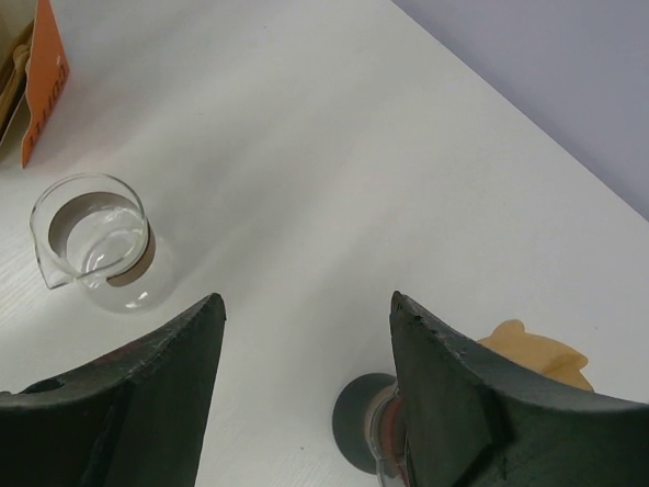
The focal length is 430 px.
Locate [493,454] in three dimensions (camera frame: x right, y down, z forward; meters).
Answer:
(0.026, 0.033, 0.066)

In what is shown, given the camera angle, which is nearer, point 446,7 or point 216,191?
point 216,191

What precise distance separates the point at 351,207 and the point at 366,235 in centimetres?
3.5

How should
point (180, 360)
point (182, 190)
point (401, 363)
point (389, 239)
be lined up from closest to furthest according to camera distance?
point (180, 360)
point (401, 363)
point (182, 190)
point (389, 239)

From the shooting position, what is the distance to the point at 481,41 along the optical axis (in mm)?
547

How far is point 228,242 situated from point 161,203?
0.079m

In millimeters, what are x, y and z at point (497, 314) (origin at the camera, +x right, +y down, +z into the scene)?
(191, 78, 475)

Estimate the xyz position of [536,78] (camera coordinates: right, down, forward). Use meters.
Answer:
(0.264, -0.205, 0.534)

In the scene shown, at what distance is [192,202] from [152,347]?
0.366 meters

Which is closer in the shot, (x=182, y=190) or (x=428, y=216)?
(x=182, y=190)

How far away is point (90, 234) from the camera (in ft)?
1.324

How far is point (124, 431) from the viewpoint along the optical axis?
2.68 inches

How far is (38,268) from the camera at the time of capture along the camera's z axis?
0.390 metres

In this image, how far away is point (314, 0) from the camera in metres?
0.559

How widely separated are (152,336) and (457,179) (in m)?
0.474

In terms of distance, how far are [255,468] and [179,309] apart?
16.0 cm

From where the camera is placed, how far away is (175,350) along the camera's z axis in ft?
0.309

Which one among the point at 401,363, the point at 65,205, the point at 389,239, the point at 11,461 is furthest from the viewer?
the point at 389,239

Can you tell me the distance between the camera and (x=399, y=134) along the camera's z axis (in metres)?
0.522

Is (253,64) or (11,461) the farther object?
(253,64)

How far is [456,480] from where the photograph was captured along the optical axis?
0.082 m

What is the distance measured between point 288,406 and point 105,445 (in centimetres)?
35.9

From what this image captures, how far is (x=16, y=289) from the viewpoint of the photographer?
0.380 meters
